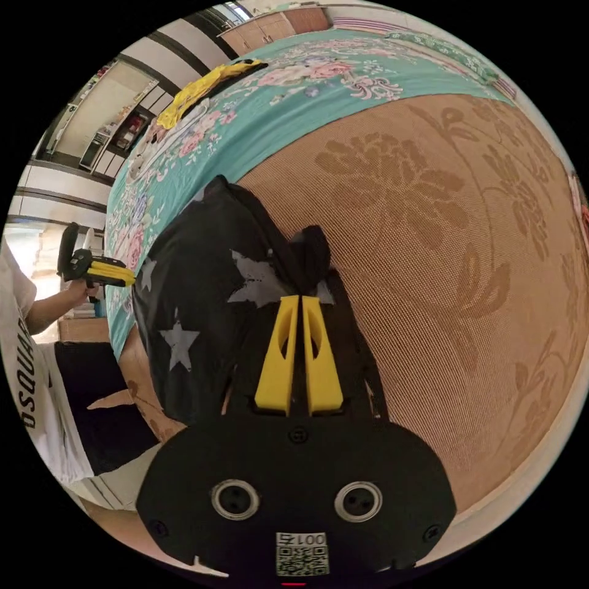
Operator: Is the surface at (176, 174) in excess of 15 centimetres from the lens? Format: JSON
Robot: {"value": true}
